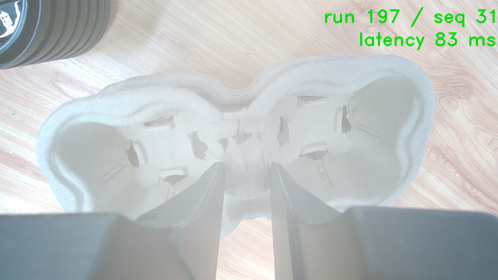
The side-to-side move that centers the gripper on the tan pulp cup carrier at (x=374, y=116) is 84 mm to the right.
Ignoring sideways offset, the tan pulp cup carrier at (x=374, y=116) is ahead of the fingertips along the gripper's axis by 32 mm.
